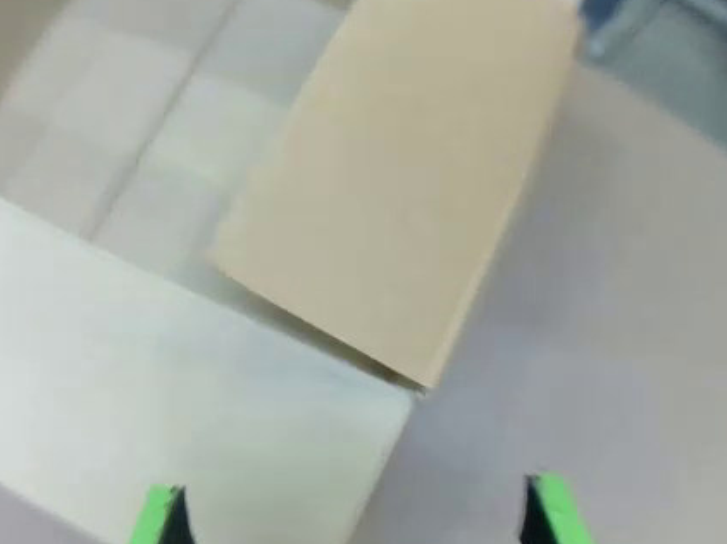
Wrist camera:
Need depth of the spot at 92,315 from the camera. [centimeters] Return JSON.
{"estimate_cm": 27.9}
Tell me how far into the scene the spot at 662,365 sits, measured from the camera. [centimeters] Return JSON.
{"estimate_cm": 42.1}
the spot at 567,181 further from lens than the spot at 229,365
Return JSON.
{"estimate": true}
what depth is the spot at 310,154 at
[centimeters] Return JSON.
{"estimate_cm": 27.2}
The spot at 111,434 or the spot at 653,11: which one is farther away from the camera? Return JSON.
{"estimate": "spot at 653,11"}
